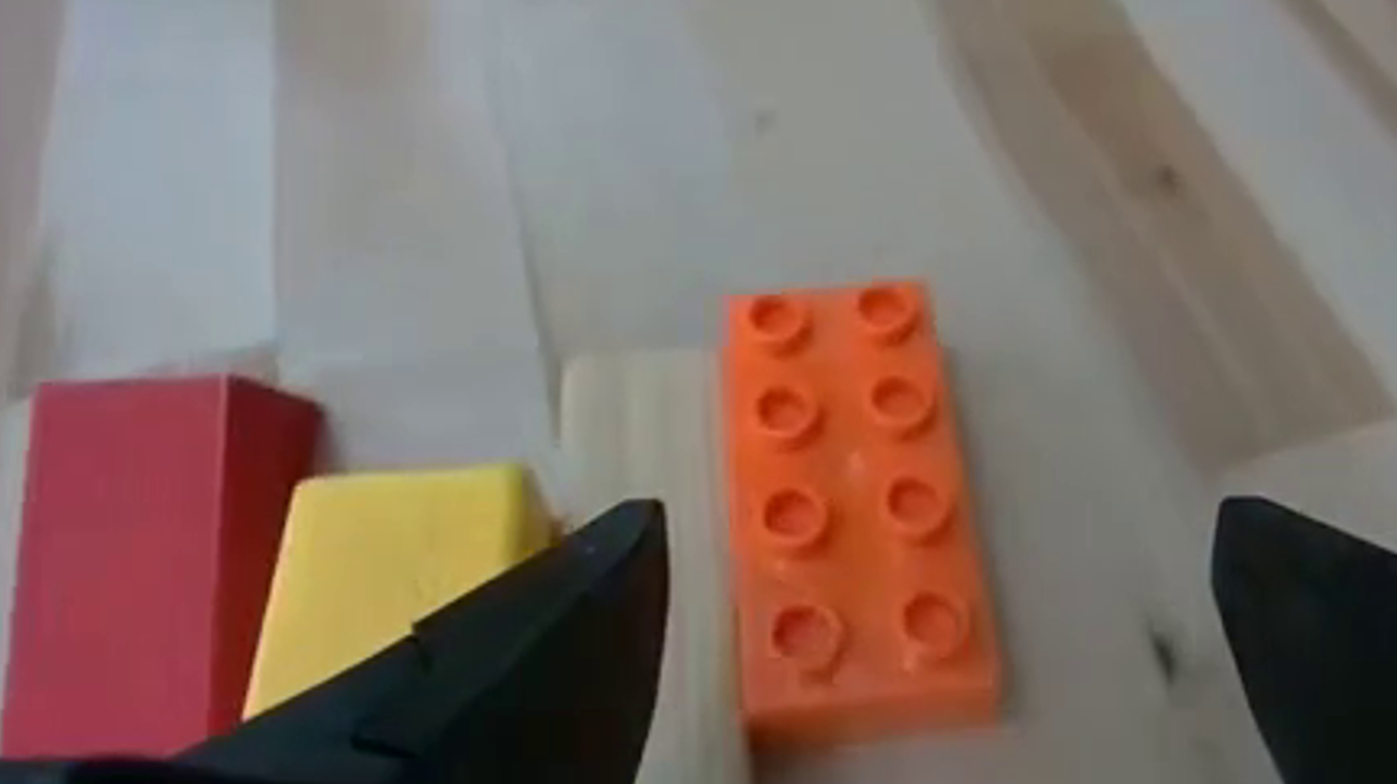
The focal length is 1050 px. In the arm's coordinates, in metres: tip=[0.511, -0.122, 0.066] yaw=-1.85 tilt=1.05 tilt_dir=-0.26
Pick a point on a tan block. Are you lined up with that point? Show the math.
Tan block: at (701, 659)
Going straight down, the gripper lands at: (934, 657)
Error right in the image ≈ -0.031 m
Error up in the image ≈ 0.008 m
Image right, in the arm's axes = (cos(yaw), sin(yaw)) = (cos(-1.85), sin(-1.85)) = (-0.276, -0.961)
Image up, in the arm's axes = (-sin(yaw), cos(yaw)) = (0.961, -0.276)
Move = error right × image right + error up × image up = -0.031 × (-0.276, -0.961) + 0.008 × (0.961, -0.276) = (0.016, 0.028) m
Goal = tip + move = (0.511, -0.122) + (0.016, 0.028) = (0.527, -0.094) m
Length of the move = √(0.016² + 0.028²) = 0.032 m
Lined up (within 0.02 m)? 0.032 ≥ 0.02, so no
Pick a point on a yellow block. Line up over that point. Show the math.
Yellow block: at (397, 584)
Going straight down, the gripper lands at: (934, 657)
Error right in the image ≈ -0.063 m
Error up in the image ≈ 0.004 m
Image right, in the arm's axes = (cos(yaw), sin(yaw)) = (cos(-1.85), sin(-1.85)) = (-0.276, -0.961)
Image up, in the arm's axes = (-sin(yaw), cos(yaw)) = (0.961, -0.276)
Move = error right × image right + error up × image up = -0.063 × (-0.276, -0.961) + 0.004 × (0.961, -0.276) = (0.021, 0.059) m
Goal = tip + move = (0.511, -0.122) + (0.021, 0.059) = (0.532, -0.063) m
Length of the move = √(0.021² + 0.059²) = 0.063 m
Lined up before the move (within 0.02 m)? 0.063 ≥ 0.02, so no
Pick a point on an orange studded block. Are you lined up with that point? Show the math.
Orange studded block: at (850, 507)
Going straight down, the gripper lands at: (934, 657)
Error right in the image ≈ -0.010 m
Error up in the image ≈ 0.020 m
Image right, in the arm's axes = (cos(yaw), sin(yaw)) = (cos(-1.85), sin(-1.85)) = (-0.276, -0.961)
Image up, in the arm's axes = (-sin(yaw), cos(yaw)) = (0.961, -0.276)
Move = error right × image right + error up × image up = -0.010 × (-0.276, -0.961) + 0.020 × (0.961, -0.276) = (0.022, 0.004) m
Goal = tip + move = (0.511, -0.122) + (0.022, 0.004) = (0.533, -0.118) m
Length of the move = √(0.022² + 0.004²) = 0.022 m
Lined up (within 0.02 m)? 0.022 ≥ 0.02, so no
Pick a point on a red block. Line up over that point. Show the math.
Red block: at (147, 555)
Going straight down, the gripper lands at: (934, 657)
Error right in the image ≈ -0.099 m
Error up in the image ≈ 0.011 m
Image right, in the arm's axes = (cos(yaw), sin(yaw)) = (cos(-1.85), sin(-1.85)) = (-0.276, -0.961)
Image up, in the arm's axes = (-sin(yaw), cos(yaw)) = (0.961, -0.276)
Move = error right × image right + error up × image up = -0.099 × (-0.276, -0.961) + 0.011 × (0.961, -0.276) = (0.038, 0.092) m
Goal = tip + move = (0.511, -0.122) + (0.038, 0.092) = (0.549, -0.030) m
Length of the move = √(0.038² + 0.092²) = 0.100 m
Lined up before the move (within 0.02 m)? 0.100 ≥ 0.02, so no
